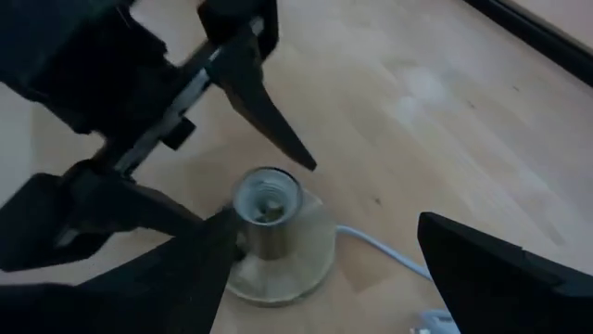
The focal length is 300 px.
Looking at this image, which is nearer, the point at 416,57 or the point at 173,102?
the point at 173,102

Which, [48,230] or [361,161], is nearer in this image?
[48,230]

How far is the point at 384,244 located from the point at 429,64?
24.8cm

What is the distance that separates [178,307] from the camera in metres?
0.065

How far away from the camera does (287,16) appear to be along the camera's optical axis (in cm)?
42.5

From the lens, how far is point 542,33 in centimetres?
40.3

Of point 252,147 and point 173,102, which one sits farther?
point 252,147

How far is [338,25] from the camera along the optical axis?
1.359 ft

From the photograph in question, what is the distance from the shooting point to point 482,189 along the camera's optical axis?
27.3cm

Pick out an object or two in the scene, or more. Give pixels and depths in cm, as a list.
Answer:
- socket (267, 216): 17.8 cm

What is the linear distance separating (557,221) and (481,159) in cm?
7.9

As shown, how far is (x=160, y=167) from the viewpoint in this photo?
10.94 inches

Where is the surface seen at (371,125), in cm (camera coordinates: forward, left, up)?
(31.3, -7.4, 4.4)

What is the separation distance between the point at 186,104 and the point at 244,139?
0.420 feet

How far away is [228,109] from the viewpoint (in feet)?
1.052

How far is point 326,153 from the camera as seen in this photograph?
29.1 cm

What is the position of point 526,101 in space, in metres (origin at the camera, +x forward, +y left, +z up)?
(0.339, -0.257, 0.076)

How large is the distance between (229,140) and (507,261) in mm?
262
